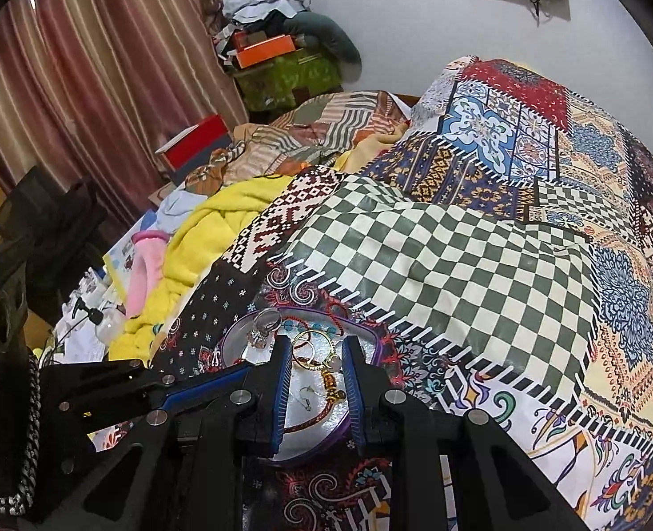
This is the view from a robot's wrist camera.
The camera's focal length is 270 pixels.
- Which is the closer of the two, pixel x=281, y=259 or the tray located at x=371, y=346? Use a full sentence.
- From the camera's viewpoint, the closer of pixel x=281, y=259 and the tray located at x=371, y=346 is the tray located at x=371, y=346.
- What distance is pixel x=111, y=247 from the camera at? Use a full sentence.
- As far as I can tell, pixel x=111, y=247 is 128.1 centimeters from the camera.
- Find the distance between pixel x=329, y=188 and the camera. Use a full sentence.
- From the viewpoint of this photo, pixel x=329, y=188 is 29.4 centimeters away.
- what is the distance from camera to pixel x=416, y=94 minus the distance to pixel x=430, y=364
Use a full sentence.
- Along the viewing axis, pixel x=416, y=94 lies beyond pixel x=430, y=364 by 105.6 centimeters.
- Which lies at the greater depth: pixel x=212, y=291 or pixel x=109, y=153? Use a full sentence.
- Between pixel x=212, y=291 and pixel x=109, y=153, the more distant from the lens is pixel x=109, y=153.
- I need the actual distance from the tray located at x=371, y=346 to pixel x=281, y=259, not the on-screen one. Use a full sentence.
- Going straight from the tray located at x=371, y=346 to pixel x=281, y=259 covers 10.9 centimeters.
